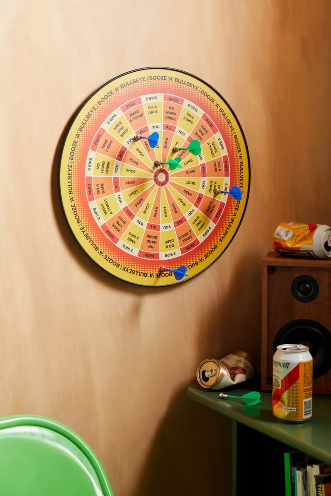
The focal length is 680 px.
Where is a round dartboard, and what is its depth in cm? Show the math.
Position in the image: (155, 176)
Edge pixels: (151, 285), (160, 67)
Size in the image = sqrt((160 - 151)**2 + (285 - 67)**2) = 218 px
Physical size ~ 37.7 cm
Distance = focal length * physical size / size in the image = 680 * 37.7 / 218 = 117.6 cm
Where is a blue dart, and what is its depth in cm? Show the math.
Position in the image: (231, 192)
Edge pixels: (214, 190), (244, 192)
Size in the image = sqrt((244 - 214)**2 + (192 - 190)**2) = 30 px
Physical size ~ 5.2 cm
Distance = focal length * physical size / size in the image = 680 * 5.2 / 30 = 117.9 cm
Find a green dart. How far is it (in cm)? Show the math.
Position in the image: (245, 398)
Edge pixels: (219, 395), (259, 399)
Size in the image = sqrt((259 - 219)**2 + (399 - 395)**2) = 40 px
Physical size ~ 6.6 cm
Distance = focal length * physical size / size in the image = 680 * 6.6 / 40 = 112.2 cm
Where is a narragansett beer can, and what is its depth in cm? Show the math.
Position in the image: (292, 383)
Edge pixels: (291, 422), (292, 344)
Size in the image = sqrt((292 - 291)**2 + (422 - 344)**2) = 78 px
Physical size ~ 12.0 cm
Distance = focal length * physical size / size in the image = 680 * 12.0 / 78 = 104.6 cm
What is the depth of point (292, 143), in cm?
132.3
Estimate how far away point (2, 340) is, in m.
1.083
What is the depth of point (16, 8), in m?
1.070
